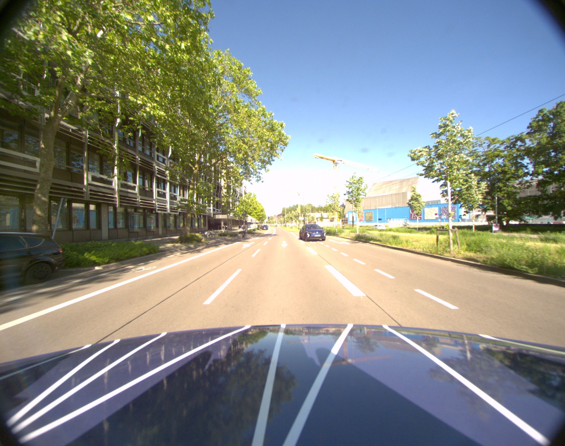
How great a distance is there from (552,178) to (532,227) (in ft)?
23.2

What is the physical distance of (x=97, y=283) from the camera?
21.0 ft

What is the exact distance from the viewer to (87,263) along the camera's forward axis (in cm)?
804

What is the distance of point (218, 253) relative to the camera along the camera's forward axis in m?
12.3

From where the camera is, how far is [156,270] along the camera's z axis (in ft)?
26.3

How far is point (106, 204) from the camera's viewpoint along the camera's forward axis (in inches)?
655

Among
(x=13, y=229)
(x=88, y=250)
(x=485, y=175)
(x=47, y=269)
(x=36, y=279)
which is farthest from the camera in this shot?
(x=485, y=175)

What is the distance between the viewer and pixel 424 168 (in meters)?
9.59

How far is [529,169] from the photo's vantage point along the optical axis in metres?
28.8

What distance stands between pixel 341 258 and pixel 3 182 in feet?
58.9

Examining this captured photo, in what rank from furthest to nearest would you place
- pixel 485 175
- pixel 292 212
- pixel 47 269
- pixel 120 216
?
pixel 292 212 > pixel 485 175 > pixel 120 216 > pixel 47 269

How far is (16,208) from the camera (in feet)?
36.6

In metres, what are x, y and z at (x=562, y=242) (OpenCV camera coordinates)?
(15.71, 0.97, 11.19)

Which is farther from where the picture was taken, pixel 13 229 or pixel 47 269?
pixel 13 229

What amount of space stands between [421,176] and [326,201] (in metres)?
16.2

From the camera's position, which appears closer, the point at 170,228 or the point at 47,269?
the point at 47,269

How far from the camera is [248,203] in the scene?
1557 inches

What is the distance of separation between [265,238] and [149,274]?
17.8 metres

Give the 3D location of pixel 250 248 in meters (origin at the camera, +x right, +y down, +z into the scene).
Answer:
(-2.39, 1.68, 14.26)

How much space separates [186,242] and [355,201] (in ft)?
52.1

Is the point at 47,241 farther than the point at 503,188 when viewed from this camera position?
No

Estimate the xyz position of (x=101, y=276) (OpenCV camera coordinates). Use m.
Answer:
(-6.74, 1.91, 7.33)

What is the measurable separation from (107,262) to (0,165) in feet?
25.2
